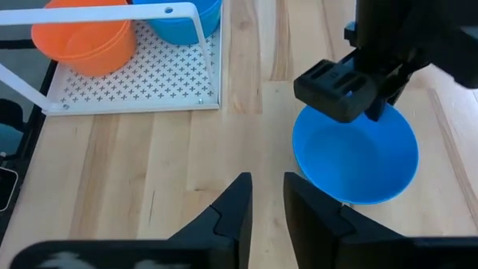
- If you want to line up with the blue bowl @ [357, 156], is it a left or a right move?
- right
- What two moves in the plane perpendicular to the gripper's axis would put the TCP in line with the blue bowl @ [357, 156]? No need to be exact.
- right 11cm and down 6cm
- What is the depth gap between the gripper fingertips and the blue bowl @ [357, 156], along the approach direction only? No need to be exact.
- around 17cm
